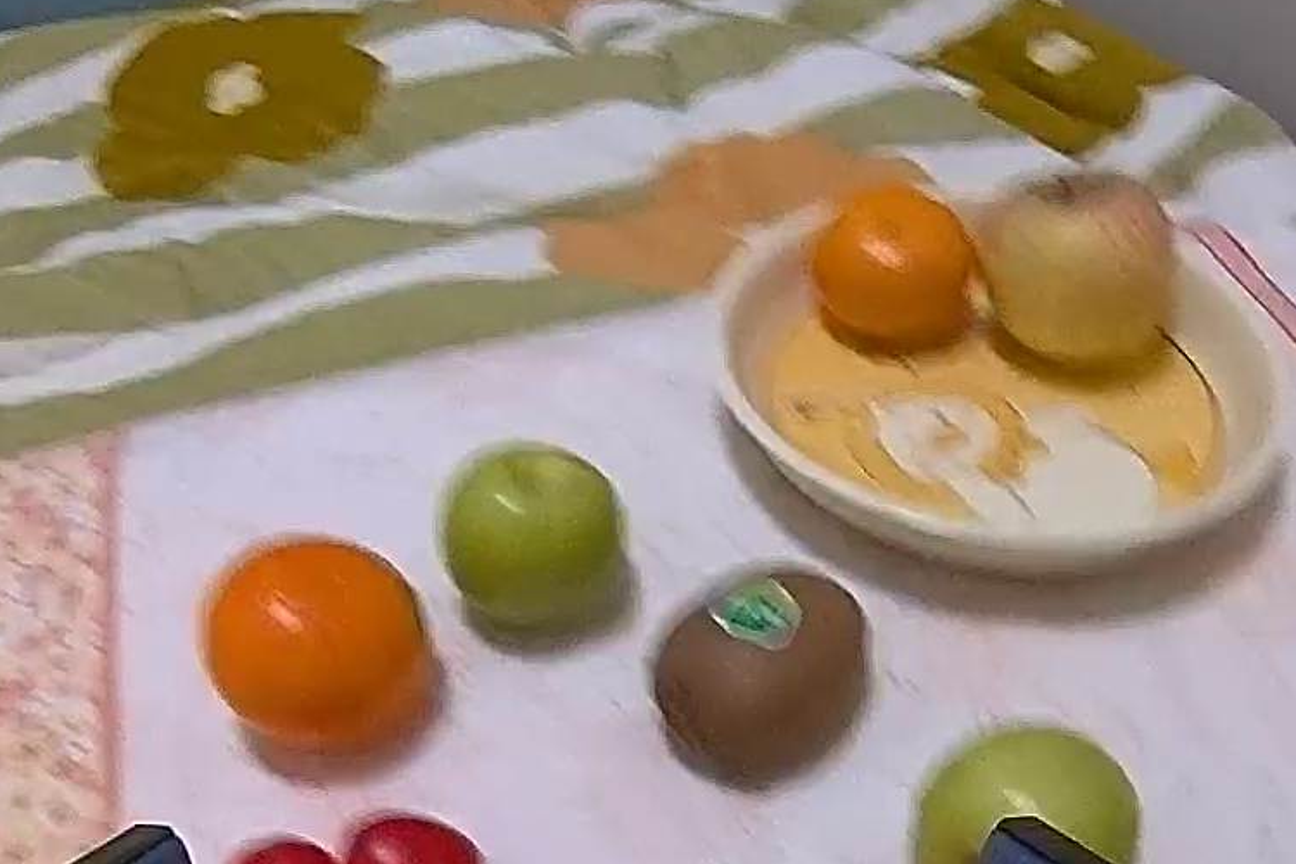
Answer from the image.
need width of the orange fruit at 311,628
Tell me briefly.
roughly 6.0 cm

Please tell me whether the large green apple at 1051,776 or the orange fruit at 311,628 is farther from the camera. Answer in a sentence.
The orange fruit is the more distant one.

